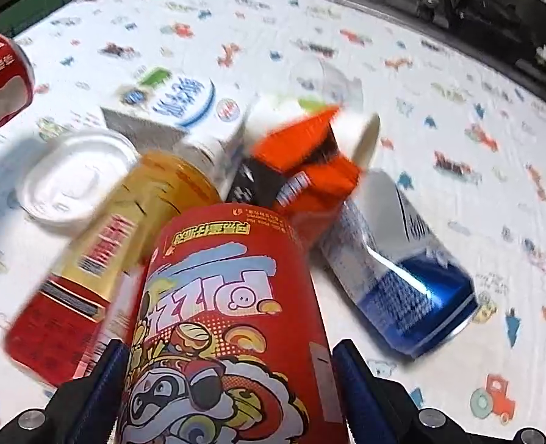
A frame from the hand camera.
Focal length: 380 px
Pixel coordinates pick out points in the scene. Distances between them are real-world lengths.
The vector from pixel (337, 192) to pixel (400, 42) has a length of 16.9 in.
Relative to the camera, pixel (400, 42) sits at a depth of 19.0 in.
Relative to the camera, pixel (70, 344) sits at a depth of 5.4 in.
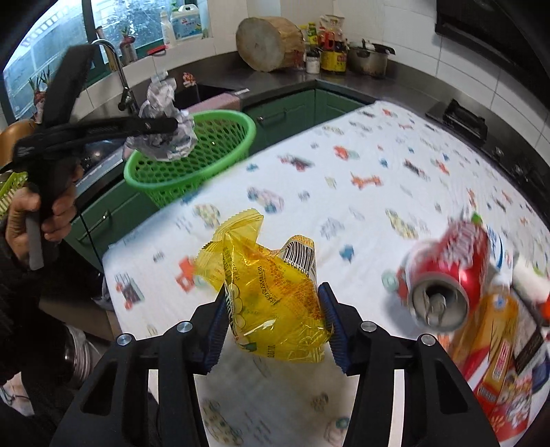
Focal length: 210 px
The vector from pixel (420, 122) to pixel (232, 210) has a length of 21.6 in.
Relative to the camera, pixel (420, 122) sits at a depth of 16.3 in.
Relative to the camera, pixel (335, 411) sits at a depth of 4.9 in.
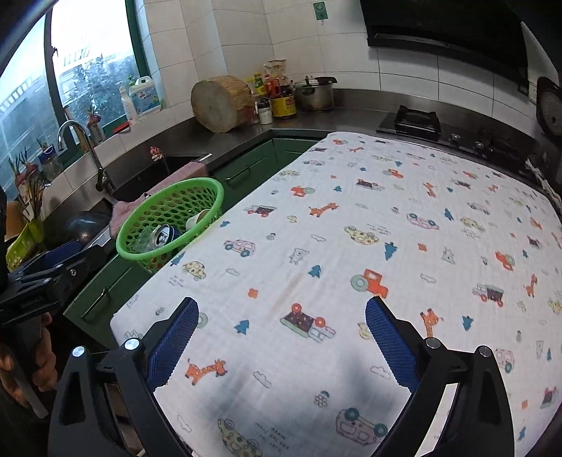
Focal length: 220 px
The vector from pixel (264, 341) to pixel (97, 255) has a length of 7.0 in.
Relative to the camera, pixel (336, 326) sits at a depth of 7.9 in.
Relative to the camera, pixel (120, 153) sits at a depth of 30.3 in.
